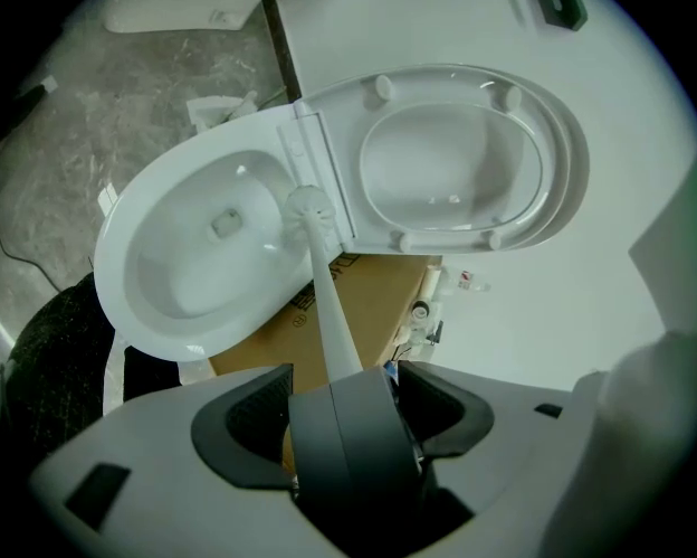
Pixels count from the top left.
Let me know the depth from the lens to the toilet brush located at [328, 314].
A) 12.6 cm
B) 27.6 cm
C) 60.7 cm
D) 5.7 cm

A) 12.6 cm

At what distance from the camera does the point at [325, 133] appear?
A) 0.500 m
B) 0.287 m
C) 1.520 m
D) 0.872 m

B) 0.287 m

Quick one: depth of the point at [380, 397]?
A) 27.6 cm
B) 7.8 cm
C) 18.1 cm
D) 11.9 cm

B) 7.8 cm

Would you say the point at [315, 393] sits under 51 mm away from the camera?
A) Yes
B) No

B) No

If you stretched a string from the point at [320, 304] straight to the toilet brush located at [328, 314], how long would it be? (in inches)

0.5 in.

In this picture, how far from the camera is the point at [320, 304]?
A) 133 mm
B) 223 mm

A) 133 mm

